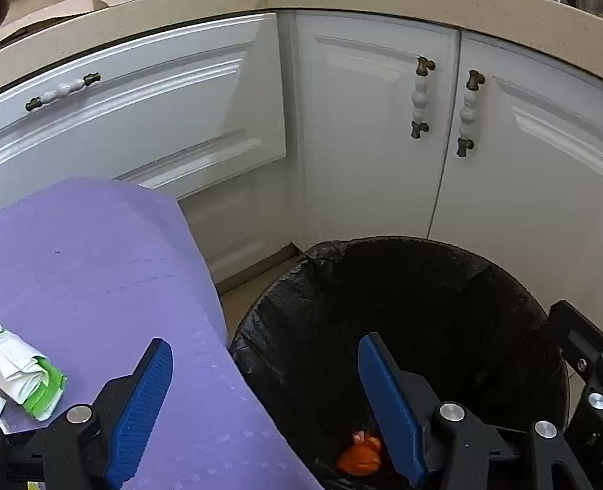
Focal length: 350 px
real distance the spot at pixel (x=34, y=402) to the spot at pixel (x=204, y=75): 55 cm
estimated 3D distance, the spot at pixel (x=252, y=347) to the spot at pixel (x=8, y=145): 47 cm
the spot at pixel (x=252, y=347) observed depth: 26 cm
